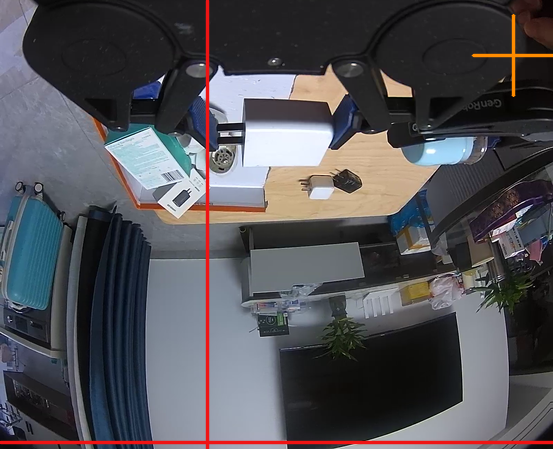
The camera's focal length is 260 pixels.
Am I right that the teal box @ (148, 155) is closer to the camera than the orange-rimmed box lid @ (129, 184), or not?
Yes
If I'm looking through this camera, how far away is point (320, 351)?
~1.4 m
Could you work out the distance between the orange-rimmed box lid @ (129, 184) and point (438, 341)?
~2.0 m
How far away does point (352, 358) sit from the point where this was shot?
~1.4 m
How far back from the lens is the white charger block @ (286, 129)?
~0.1 m
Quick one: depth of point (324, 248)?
~1.3 m
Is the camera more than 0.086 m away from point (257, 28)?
No
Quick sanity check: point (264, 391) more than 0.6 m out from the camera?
Yes
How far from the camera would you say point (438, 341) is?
~1.4 m
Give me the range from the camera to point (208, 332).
~1.5 m
